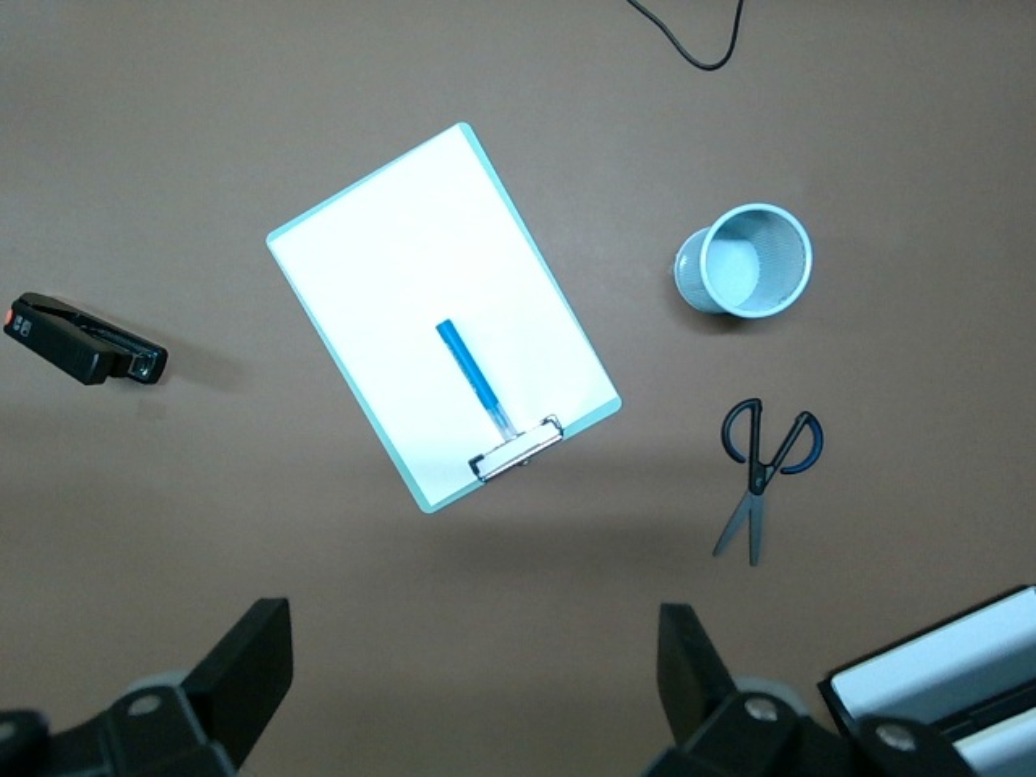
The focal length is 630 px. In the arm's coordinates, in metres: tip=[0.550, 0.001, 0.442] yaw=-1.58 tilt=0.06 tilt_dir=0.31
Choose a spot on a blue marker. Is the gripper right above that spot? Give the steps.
Blue marker: pixel (447, 331)
Spot straight below the gripper: (515, 428)
Offset right in the image ~ -0.063 m
Offset up in the image ~ 0.093 m
Image right, in the arm's axes = (cos(yaw), sin(yaw)) = (cos(-1.58), sin(-1.58)) = (-0.009, -1.000)
Image up, in the arm's axes = (-sin(yaw), cos(yaw)) = (1.000, -0.009)
Move = offset right * image right + offset up * image up = -0.063 * (-0.009, -1.000) + 0.093 * (1.000, -0.009) = (0.094, 0.062) m
Target = tip + move = (0.550, 0.001) + (0.094, 0.062) = (0.644, 0.063) m
Length of the move = sqrt(0.094**2 + 0.062**2) = 0.113 m
Lined up (within 0.02 m)? 0.113 >= 0.02, so no
